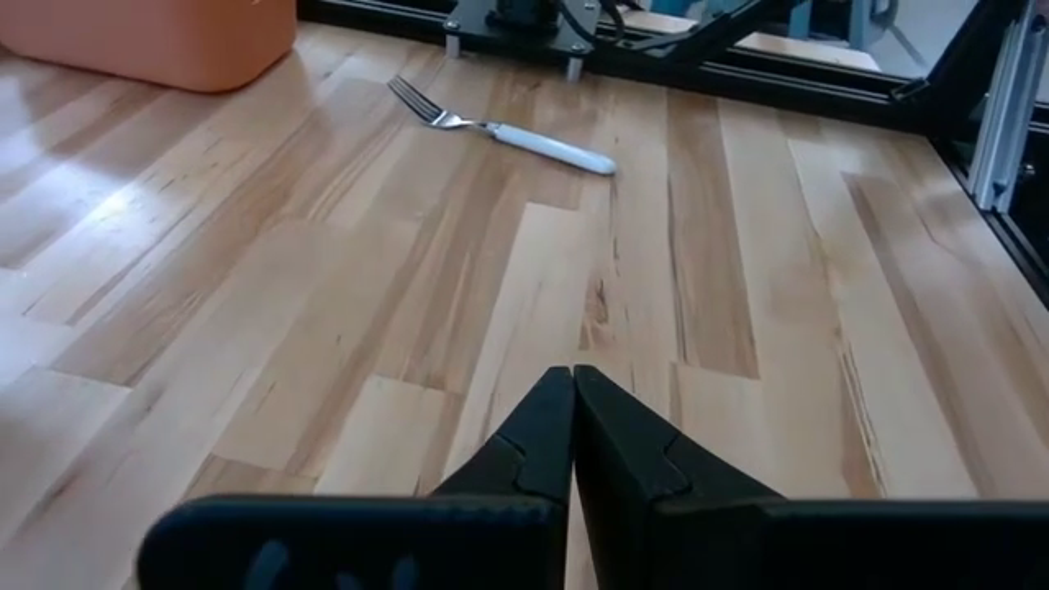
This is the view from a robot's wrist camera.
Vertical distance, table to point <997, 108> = 4.8 cm
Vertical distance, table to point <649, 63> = 1.7 cm
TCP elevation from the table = 10.6 cm
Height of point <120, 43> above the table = 3.1 cm
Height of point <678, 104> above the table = 0.0 cm
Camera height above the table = 19.7 cm
